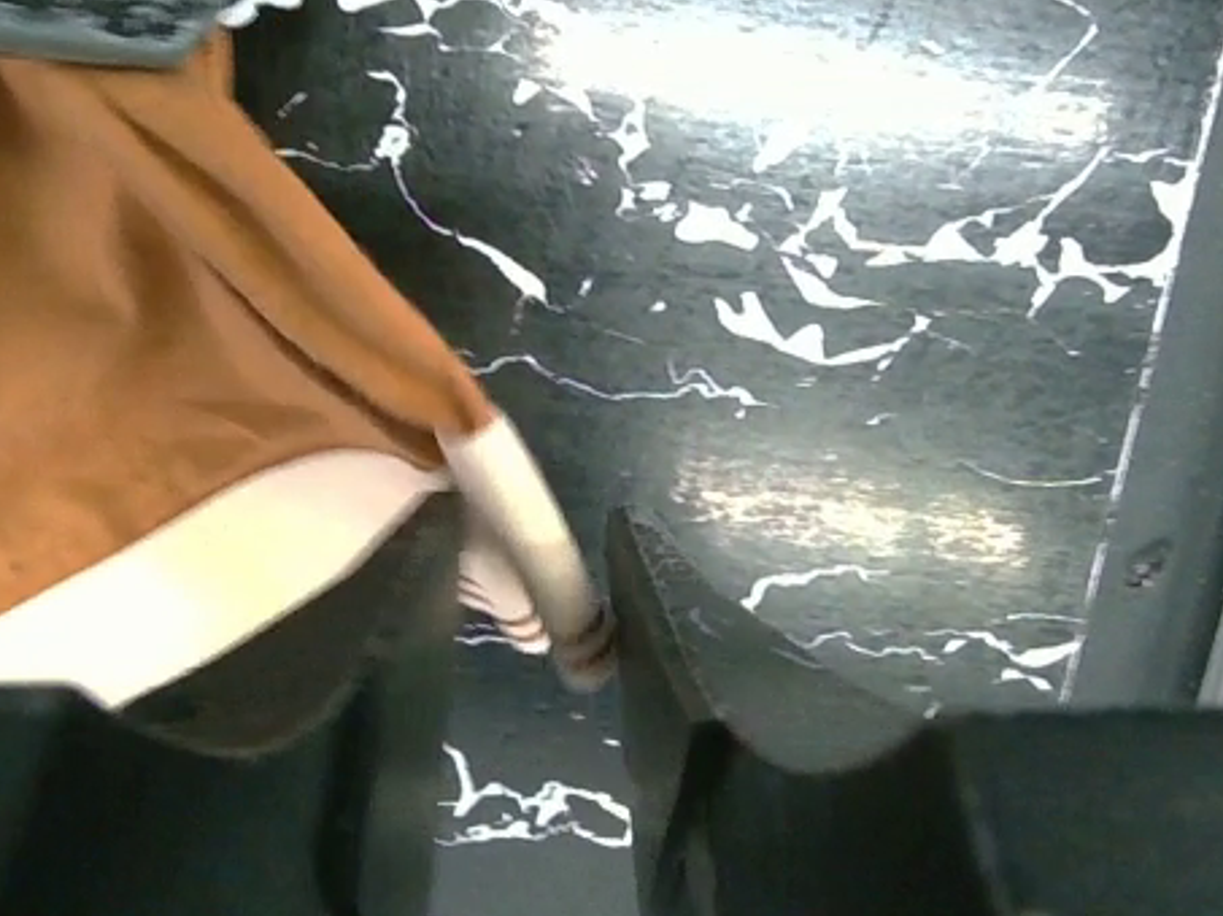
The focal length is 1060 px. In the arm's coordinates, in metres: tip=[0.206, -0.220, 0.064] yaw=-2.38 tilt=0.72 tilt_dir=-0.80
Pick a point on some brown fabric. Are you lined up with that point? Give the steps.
Brown fabric: pixel (39, 303)
Spot straight below the gripper: (539, 453)
Error right in the image ≈ -0.083 m
Error up in the image ≈ 0.029 m
Image right, in the arm's axes = (cos(yaw), sin(yaw)) = (cos(-2.38), sin(-2.38)) = (-0.724, -0.690)
Image up, in the arm's axes = (-sin(yaw), cos(yaw)) = (0.690, -0.724)
Move = error right * image right + error up * image up = -0.083 * (-0.724, -0.690) + 0.029 * (0.690, -0.724) = (0.080, 0.036) m
Goal = tip + move = (0.206, -0.220) + (0.080, 0.036) = (0.286, -0.184) m
Length of the move = sqrt(0.080^2 + 0.036^2) = 0.088 m
Lined up (within 0.02 m)? 0.088 >= 0.02, so no
